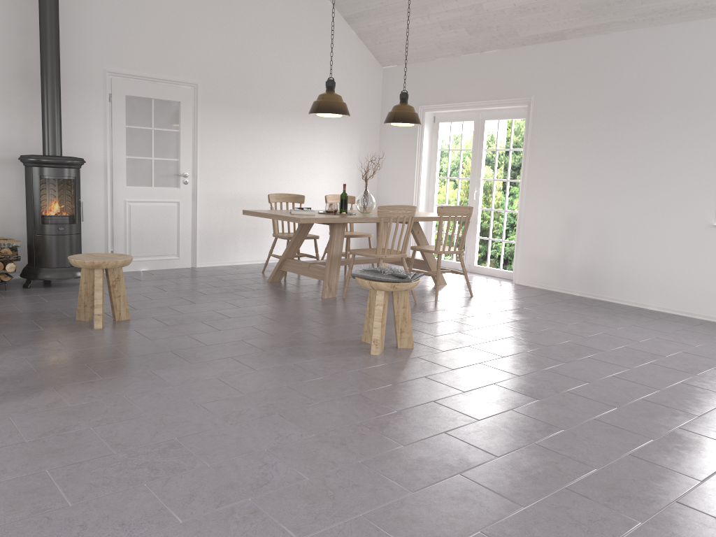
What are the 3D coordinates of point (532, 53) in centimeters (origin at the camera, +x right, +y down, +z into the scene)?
(191, -235, 677)

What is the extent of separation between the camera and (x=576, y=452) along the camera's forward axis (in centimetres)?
267

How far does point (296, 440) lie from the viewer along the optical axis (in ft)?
8.73

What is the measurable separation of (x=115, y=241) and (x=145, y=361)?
3324mm

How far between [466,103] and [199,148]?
3.21 meters

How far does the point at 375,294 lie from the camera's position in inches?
164

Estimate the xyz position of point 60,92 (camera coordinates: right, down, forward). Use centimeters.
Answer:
(-271, -160, 564)

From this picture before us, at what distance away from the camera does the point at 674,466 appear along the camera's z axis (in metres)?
2.58

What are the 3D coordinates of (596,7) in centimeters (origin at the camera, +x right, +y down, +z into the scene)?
(227, -248, 590)

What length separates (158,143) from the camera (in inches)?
265

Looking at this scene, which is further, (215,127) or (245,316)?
(215,127)

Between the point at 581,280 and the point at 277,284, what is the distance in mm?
3166

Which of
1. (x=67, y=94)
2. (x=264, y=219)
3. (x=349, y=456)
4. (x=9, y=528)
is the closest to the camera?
(x=9, y=528)

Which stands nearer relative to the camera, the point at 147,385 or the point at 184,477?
the point at 184,477

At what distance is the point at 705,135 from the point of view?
18.0ft

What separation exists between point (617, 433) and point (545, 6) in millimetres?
4783

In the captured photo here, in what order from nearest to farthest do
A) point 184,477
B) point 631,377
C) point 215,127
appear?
point 184,477 < point 631,377 < point 215,127

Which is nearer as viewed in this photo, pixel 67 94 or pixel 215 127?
pixel 67 94

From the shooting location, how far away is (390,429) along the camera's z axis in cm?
282

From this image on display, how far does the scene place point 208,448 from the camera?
2.54 m

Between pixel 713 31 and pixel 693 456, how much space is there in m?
4.28

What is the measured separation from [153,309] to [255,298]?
0.94 m

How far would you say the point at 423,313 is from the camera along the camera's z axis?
5293 millimetres
